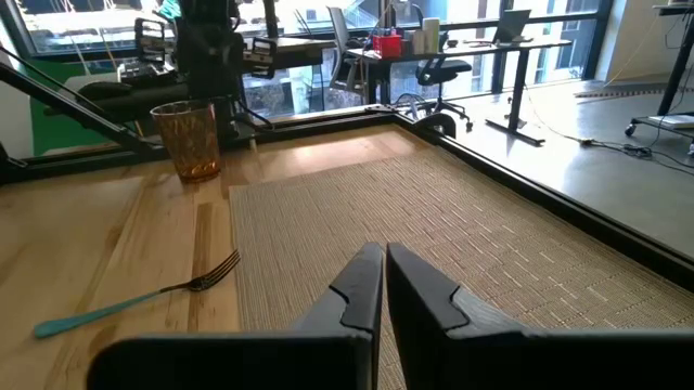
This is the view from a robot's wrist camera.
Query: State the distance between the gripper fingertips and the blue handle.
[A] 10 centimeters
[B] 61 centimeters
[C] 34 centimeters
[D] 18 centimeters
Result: C
